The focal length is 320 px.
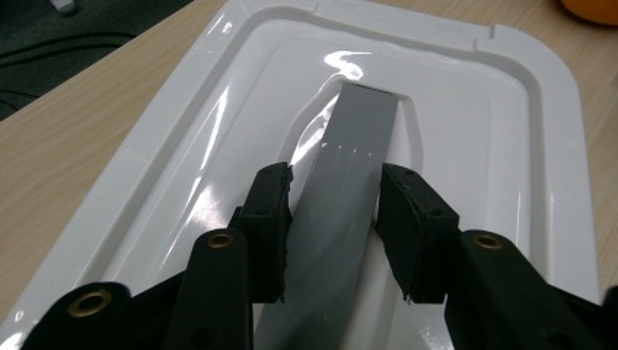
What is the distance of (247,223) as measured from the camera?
7.8cm

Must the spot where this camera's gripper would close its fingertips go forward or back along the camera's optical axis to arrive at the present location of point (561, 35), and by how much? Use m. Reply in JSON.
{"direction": "forward", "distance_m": 0.223}

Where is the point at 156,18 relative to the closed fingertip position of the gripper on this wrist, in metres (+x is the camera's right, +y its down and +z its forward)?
(-0.635, -0.651, 1.173)

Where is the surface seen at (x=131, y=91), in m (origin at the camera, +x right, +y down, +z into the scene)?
(-0.170, -0.081, 0.302)

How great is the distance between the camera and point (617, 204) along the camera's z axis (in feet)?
0.837

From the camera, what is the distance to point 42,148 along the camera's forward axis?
0.274 m

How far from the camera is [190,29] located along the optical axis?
33.7 cm

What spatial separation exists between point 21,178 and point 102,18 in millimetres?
1349

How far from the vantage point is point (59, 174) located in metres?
0.263

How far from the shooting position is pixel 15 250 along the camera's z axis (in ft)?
0.777

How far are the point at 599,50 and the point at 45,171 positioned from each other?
54.4cm

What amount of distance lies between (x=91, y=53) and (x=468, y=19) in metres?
1.358

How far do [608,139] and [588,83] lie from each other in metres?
0.064

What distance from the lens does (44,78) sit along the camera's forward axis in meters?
1.147

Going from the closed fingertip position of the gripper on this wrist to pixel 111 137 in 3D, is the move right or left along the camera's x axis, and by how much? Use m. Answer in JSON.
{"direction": "left", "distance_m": 0.185}

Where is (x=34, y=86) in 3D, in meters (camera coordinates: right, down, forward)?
(-0.989, -0.318, 1.130)

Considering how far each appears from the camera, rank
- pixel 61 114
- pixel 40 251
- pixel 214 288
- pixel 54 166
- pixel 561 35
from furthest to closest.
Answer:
1. pixel 561 35
2. pixel 61 114
3. pixel 54 166
4. pixel 40 251
5. pixel 214 288

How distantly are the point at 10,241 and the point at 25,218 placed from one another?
19 mm

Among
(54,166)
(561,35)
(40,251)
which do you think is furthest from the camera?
(561,35)

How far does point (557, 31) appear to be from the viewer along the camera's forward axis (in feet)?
1.113

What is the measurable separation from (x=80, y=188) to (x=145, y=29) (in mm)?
1255

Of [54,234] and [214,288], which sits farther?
[54,234]

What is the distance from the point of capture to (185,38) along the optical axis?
0.332 m

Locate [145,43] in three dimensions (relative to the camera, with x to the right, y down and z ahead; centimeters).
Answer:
(-17.2, -13.9, 32.9)

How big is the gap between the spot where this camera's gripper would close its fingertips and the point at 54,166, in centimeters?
27.3

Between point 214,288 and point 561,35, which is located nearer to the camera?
point 214,288

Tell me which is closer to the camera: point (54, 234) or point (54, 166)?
point (54, 234)
